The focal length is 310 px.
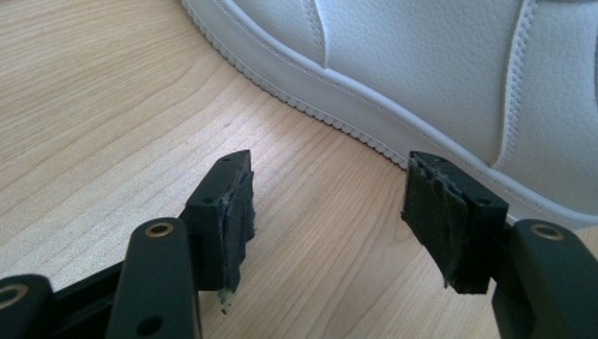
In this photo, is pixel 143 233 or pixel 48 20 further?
pixel 48 20

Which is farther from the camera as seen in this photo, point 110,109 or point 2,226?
point 110,109

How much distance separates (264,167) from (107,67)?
3.29 inches

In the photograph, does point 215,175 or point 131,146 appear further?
point 131,146

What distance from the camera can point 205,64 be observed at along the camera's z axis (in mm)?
152

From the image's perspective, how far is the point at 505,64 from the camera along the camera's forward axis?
10.2 centimetres

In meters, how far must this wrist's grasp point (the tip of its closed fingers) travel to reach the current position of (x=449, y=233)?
0.046

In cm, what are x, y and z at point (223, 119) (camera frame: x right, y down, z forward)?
(-3.5, -2.3, 14.3)

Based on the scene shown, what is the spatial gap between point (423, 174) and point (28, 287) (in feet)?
0.312

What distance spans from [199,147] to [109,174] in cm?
3.6

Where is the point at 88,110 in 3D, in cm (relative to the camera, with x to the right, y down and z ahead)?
(-8.8, -2.5, 12.7)

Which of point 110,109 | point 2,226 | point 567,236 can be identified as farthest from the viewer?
point 110,109

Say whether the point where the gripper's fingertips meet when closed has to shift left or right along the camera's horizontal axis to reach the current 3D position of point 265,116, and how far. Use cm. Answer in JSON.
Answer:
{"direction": "left", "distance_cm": 2.6}

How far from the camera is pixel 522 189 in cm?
12.4

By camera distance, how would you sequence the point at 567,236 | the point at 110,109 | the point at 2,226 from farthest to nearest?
1. the point at 110,109
2. the point at 2,226
3. the point at 567,236

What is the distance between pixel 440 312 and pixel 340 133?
9.6 cm

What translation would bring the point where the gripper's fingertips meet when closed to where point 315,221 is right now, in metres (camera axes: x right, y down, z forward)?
(-0.003, 0.021, 0.026)

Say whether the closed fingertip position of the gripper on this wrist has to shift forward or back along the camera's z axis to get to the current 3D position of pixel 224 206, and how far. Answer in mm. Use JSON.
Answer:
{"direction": "back", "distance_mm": 39}

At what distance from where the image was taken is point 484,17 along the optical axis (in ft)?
0.324

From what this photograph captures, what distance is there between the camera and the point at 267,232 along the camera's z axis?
0.129 m

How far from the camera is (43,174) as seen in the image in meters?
0.114

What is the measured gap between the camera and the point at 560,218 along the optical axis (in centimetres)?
12.5

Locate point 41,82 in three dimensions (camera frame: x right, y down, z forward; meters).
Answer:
(-0.107, -0.036, 0.126)

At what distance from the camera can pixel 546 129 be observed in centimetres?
10.5

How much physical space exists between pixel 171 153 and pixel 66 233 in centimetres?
4.7

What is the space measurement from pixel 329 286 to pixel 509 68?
0.104 meters

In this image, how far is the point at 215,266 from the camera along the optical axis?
0.074 metres
